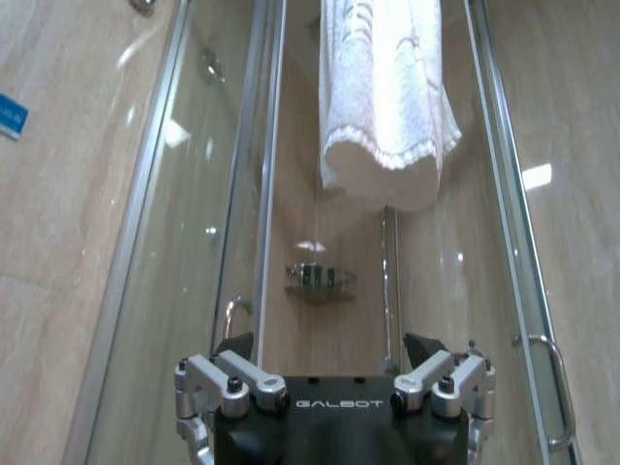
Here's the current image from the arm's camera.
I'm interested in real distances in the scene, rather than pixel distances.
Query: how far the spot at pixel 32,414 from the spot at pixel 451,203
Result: 128.8cm
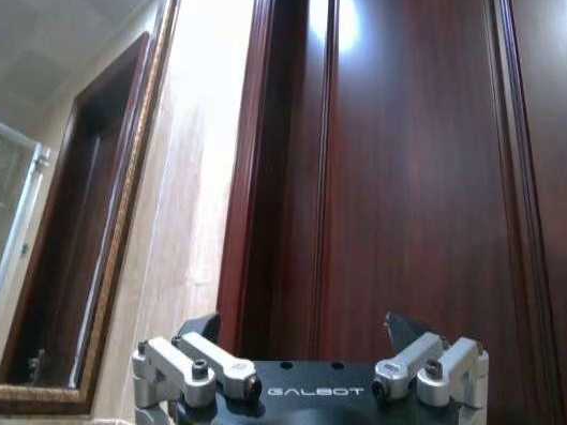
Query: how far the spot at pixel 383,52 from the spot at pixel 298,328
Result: 55.5cm
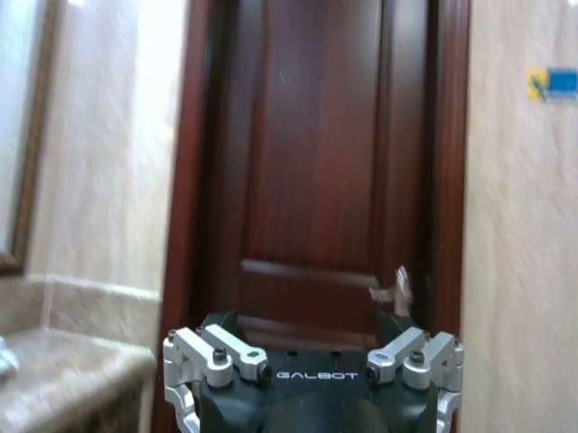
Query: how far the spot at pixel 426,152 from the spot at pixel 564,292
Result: 43.0cm
